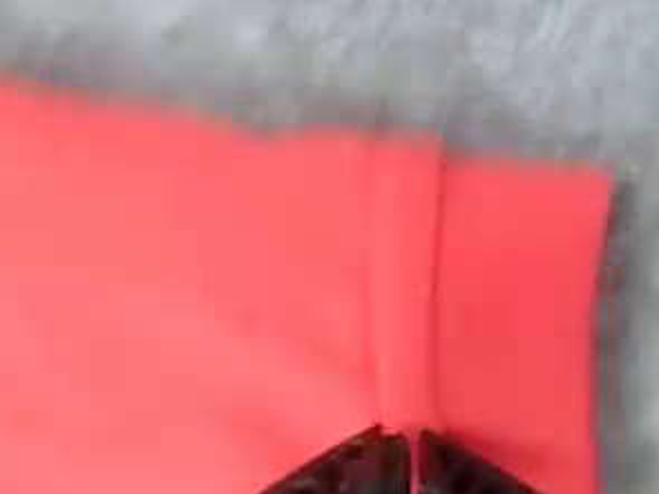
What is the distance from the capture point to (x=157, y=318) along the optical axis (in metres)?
0.134

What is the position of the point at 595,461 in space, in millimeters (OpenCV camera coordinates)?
(36, 29, 134)

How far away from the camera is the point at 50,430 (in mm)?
144

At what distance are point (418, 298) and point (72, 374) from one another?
0.155 feet

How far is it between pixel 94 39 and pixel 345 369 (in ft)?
0.164

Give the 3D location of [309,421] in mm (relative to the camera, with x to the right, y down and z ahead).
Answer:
(-3, 23, 137)

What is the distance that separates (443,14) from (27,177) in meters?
0.053

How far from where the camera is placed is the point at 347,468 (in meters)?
0.124

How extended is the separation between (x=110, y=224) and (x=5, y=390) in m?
0.030

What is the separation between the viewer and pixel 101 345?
0.448ft

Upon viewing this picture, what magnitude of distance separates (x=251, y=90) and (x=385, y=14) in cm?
1.9

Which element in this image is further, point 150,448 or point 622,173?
point 150,448

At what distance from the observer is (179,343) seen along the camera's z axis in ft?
0.443

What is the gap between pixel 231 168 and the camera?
0.126 m

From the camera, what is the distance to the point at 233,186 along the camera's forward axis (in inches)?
4.97

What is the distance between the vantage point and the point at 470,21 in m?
0.118

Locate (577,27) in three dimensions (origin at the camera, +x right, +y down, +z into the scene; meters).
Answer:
(0.028, -0.025, 0.116)

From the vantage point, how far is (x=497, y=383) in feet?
0.429

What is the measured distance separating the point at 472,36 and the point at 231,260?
4.0 centimetres
